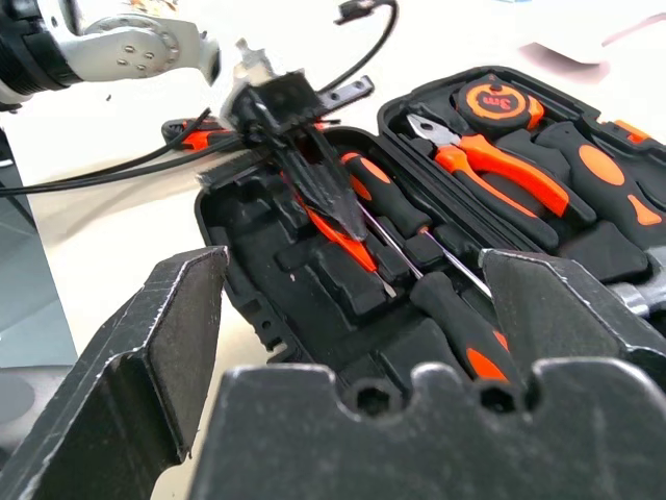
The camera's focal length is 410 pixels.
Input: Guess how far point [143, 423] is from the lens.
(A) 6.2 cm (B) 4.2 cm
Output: A
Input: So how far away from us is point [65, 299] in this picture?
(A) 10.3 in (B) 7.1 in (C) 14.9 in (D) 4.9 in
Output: A
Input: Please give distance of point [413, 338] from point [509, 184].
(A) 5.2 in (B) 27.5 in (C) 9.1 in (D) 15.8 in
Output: A
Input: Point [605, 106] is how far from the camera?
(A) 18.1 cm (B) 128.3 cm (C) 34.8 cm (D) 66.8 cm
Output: C
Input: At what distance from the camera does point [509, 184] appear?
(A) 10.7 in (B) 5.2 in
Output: A
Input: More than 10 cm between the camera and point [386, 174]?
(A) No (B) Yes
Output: B
